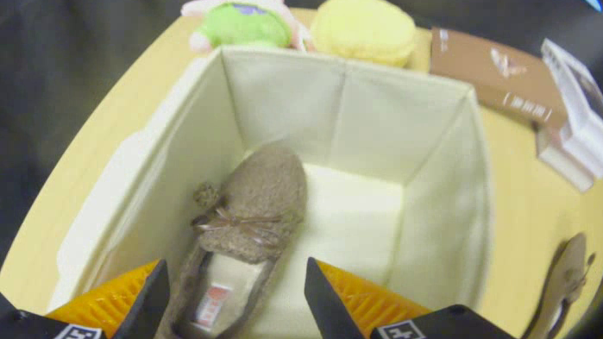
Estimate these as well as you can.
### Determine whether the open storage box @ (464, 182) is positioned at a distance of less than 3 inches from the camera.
no

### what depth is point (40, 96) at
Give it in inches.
17.8 inches

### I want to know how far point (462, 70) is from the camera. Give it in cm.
37.9 centimetres

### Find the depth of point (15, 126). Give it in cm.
40.9 centimetres

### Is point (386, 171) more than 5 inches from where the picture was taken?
yes

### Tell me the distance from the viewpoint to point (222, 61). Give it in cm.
20.1 centimetres

